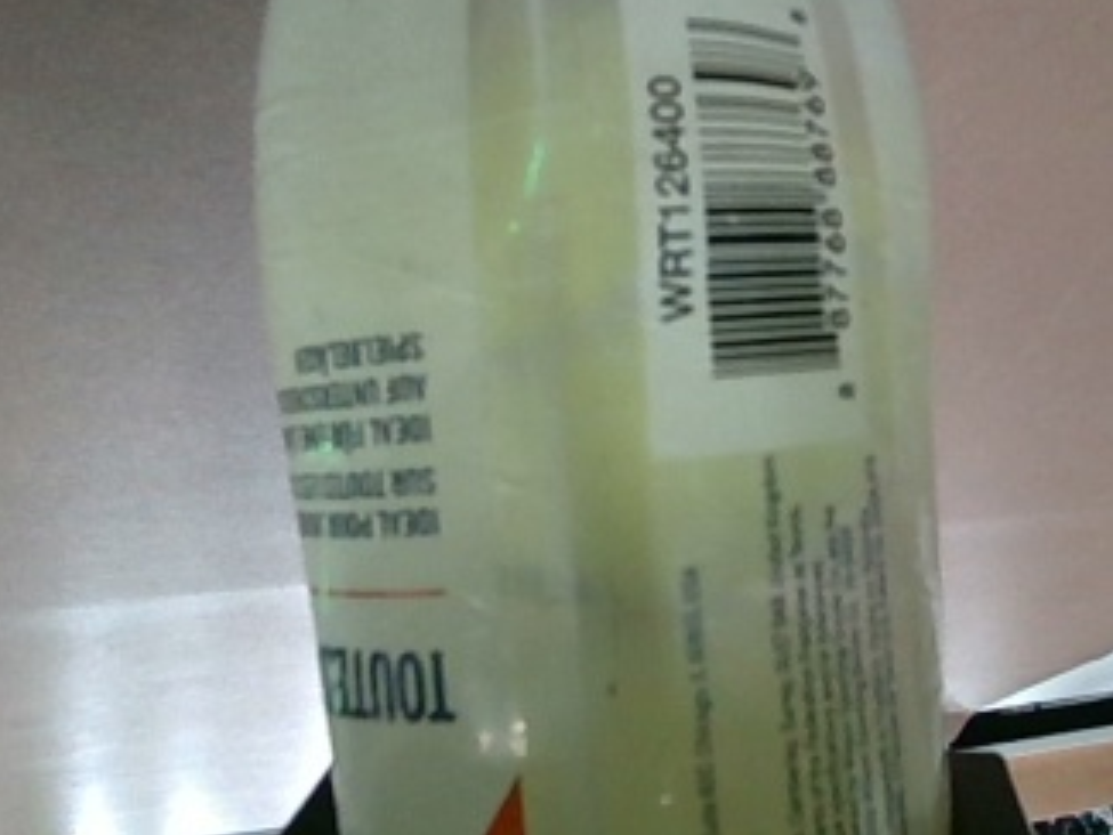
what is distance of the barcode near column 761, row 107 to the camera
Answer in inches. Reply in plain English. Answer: Looking through the camera, the barcode near column 761, row 107 is about 4.7 inches away.
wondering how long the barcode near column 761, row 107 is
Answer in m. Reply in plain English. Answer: The true length of the barcode near column 761, row 107, not its pixel size, is 0.031 metres.
